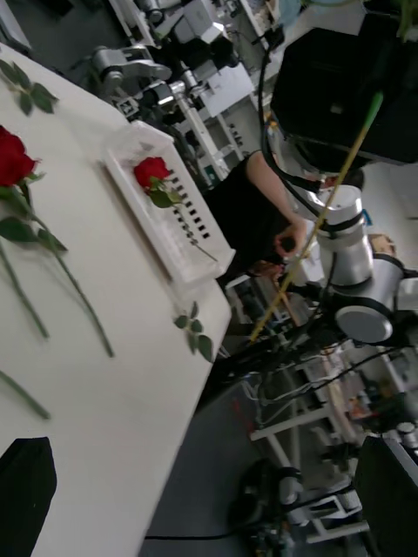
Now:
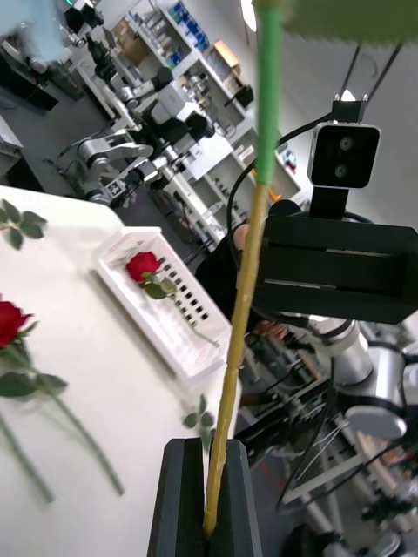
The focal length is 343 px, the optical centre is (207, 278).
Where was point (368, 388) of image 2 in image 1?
[364, 291]
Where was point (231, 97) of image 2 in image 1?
[260, 34]
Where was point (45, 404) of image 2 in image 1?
[45, 258]
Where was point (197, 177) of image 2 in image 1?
[213, 116]
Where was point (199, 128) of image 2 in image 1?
[224, 54]
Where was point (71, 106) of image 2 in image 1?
[87, 17]
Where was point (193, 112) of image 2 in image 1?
[220, 35]
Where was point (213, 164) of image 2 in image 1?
[232, 103]
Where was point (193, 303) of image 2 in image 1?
[197, 220]
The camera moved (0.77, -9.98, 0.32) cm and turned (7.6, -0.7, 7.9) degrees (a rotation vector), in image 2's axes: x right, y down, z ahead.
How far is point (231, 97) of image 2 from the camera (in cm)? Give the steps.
Match in image 1: (260, 34)
Lens distortion: too large to triangulate
Depth ≈ 569.4 cm
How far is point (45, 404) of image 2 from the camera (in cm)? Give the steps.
Match in image 1: (45, 258)
Lens distortion: small
With the camera's turn undone = (45, 258) rotated by (-7.6, 0.7, -7.9) degrees = (51, 326)
Disparity in y = 326 − 404 = -78 px
Pixels from centre = 326 − 278 = 48 px
Depth = (focal length × move down − pixels from centre × move ahead) ÷ disparity = (343 × (-9.98) − 48 × 0.32) ÷ (-78) = (-3423.14 − 15.36) ÷ (-78) = -3438.5 ÷ (-78) = 44.1 cm
